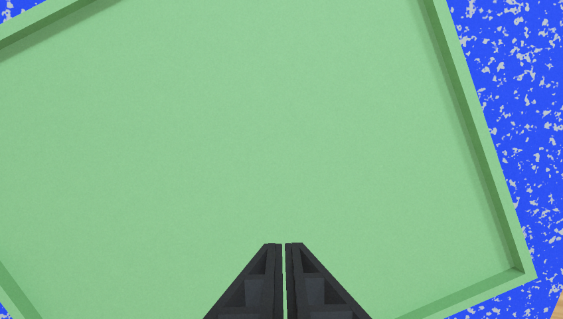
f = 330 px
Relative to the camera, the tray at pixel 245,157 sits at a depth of 19.4 cm.
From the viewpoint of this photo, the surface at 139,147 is 19.0 cm away.
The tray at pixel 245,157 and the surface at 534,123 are 17.6 cm apart.
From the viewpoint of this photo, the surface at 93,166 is 19.1 cm away.
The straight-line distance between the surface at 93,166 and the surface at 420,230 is 20.1 cm.
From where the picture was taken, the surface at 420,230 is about 20.9 cm away.
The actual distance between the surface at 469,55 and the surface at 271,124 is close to 12.0 cm.
